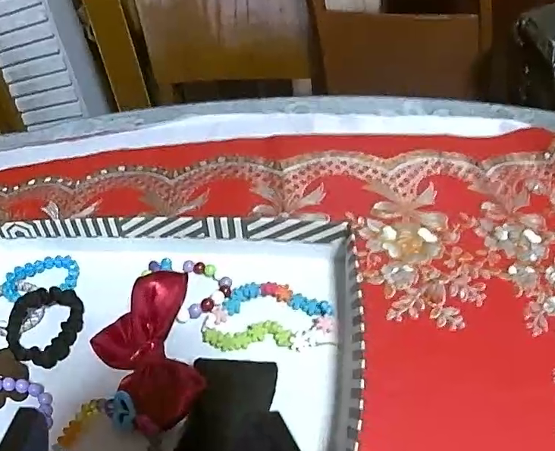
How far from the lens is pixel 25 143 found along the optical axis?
559 millimetres

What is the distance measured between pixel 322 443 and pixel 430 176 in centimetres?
28.9

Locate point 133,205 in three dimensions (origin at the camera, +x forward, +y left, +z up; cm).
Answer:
(42.8, 13.6, 2.1)

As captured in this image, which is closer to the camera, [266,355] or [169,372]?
[169,372]

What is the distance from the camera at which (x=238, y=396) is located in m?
0.241

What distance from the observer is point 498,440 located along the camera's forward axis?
0.808 feet

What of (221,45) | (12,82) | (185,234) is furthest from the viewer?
(12,82)

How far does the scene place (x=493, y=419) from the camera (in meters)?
0.257

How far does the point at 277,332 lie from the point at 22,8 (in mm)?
1001

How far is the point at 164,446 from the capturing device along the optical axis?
0.245 meters

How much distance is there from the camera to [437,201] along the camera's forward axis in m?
0.416

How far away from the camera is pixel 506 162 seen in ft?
1.522

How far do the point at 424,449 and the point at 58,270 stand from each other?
0.315 meters

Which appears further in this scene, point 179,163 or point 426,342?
point 179,163

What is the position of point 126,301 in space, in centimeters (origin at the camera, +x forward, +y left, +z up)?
(33.2, 11.3, -5.7)

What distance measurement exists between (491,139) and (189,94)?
0.730 metres

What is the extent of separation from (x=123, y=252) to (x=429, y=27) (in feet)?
2.481

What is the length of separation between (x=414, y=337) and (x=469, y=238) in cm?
12.1

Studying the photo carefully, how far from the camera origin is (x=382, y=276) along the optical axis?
0.349 m

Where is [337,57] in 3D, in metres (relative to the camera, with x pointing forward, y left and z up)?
(0.845, -0.129, 0.318)

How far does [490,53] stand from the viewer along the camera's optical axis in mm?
842

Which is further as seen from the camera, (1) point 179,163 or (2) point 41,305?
(1) point 179,163

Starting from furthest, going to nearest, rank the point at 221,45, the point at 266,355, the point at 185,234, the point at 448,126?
the point at 221,45 > the point at 448,126 > the point at 185,234 > the point at 266,355
